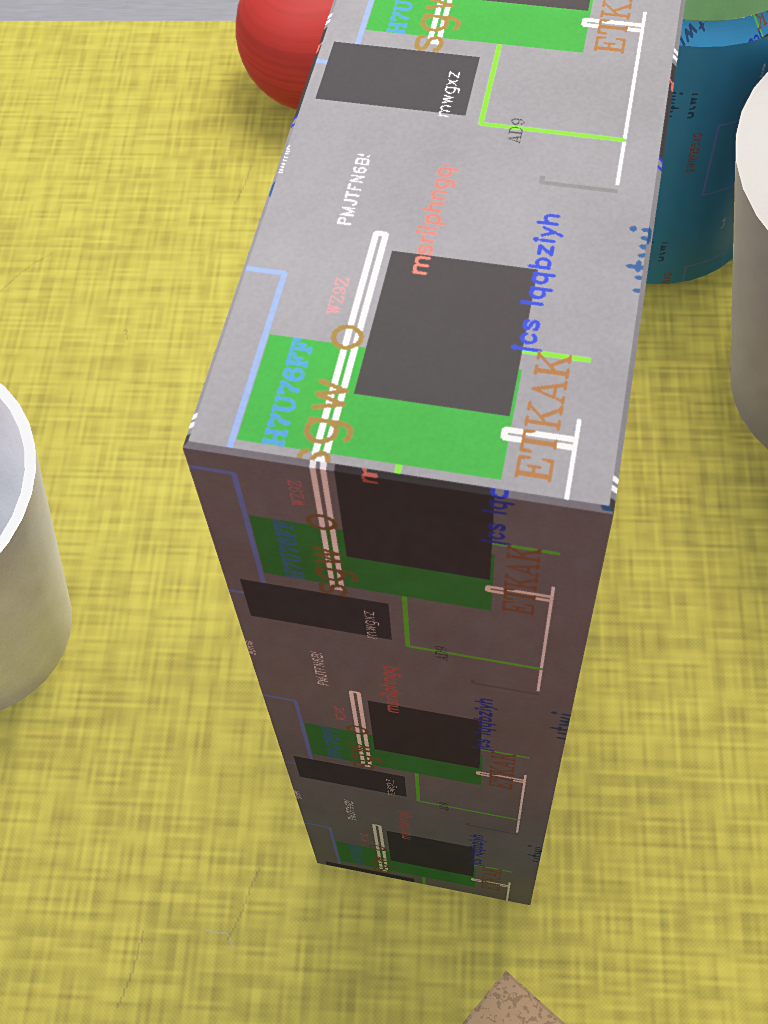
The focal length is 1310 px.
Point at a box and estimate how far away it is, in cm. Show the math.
Pixel: (437, 414)
Endpoints: (207, 374), (621, 455)
Apparent size = √((621 − 207)² + (455 − 374)²) = 422 px
Actual size ≈ 6.3 cm
Depth = focal length × actual size / apparent size = 1310 × 6.3 / 422 = 19.6 cm
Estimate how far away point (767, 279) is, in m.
0.377
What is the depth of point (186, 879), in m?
0.386
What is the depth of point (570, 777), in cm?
39.6
